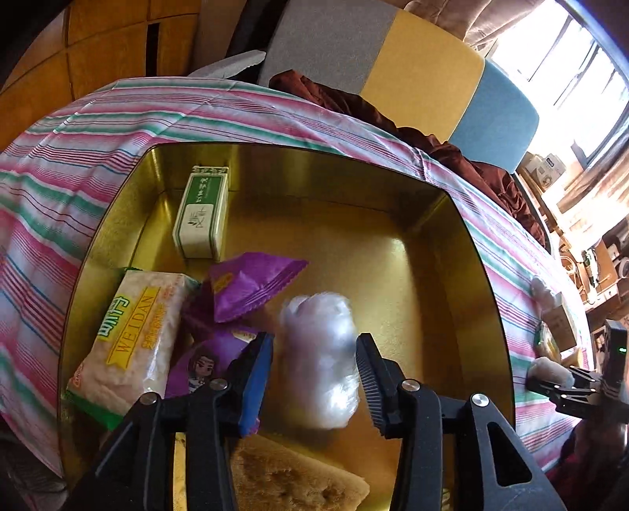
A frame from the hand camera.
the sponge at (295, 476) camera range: 82 millimeters.
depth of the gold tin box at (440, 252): 210 millimeters.
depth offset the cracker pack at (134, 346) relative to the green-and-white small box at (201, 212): -55 millimeters.
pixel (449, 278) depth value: 198 millimeters.
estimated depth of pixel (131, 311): 98 millimeters.
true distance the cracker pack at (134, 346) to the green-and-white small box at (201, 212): 93 millimeters.
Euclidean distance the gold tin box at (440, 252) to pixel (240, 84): 411 millimeters.
